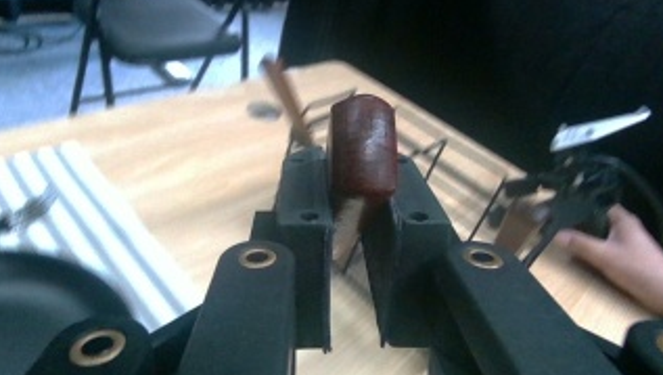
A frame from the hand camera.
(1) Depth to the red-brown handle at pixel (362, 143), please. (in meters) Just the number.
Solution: 0.08
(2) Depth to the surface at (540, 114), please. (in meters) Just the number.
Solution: 1.37
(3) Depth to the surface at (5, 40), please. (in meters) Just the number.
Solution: 1.75
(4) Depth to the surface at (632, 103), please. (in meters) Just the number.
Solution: 1.22
